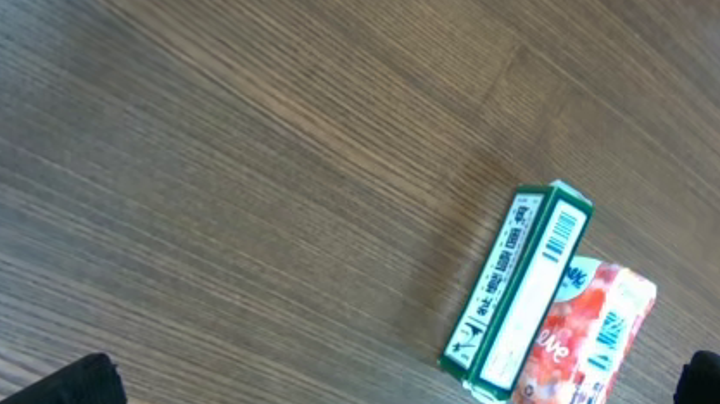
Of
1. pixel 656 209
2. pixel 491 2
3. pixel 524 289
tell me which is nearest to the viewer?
pixel 524 289

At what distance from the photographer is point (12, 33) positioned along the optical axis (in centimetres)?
20.6

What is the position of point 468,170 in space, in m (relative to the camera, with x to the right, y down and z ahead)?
(0.052, -0.015, 0.264)

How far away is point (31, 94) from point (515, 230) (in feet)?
0.661

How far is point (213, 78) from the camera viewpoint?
0.744ft

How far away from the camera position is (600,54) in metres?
0.285

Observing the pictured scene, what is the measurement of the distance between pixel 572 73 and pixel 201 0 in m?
0.182

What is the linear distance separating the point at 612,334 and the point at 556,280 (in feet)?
0.102

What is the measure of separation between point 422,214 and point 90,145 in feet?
0.453

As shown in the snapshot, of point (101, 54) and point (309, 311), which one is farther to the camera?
point (309, 311)

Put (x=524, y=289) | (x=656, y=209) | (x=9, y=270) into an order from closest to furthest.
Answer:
1. (x=9, y=270)
2. (x=524, y=289)
3. (x=656, y=209)

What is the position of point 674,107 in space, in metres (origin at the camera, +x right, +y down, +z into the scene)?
(0.178, -0.053, 0.302)

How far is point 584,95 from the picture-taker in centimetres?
28.3

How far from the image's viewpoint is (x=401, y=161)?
0.830 feet

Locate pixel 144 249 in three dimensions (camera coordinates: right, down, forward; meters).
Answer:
(-0.082, 0.018, 0.222)

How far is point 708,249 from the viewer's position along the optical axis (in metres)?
0.315

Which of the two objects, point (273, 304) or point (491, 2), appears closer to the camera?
point (273, 304)

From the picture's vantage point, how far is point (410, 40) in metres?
0.252

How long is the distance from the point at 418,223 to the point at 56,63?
157mm

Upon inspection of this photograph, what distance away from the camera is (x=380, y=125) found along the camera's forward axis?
9.81 inches

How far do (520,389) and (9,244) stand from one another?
0.681ft

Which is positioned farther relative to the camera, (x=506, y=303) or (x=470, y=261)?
(x=470, y=261)

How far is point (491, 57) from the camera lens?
26.5 cm
